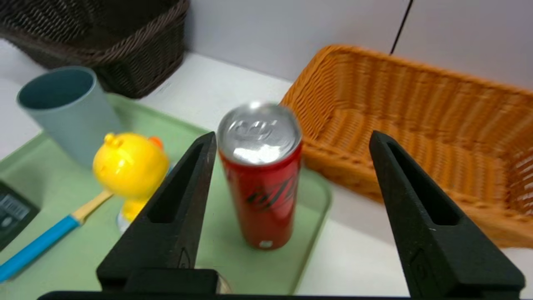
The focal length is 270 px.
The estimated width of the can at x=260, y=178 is 4.9 cm.
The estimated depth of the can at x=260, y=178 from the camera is 16.8 cm.
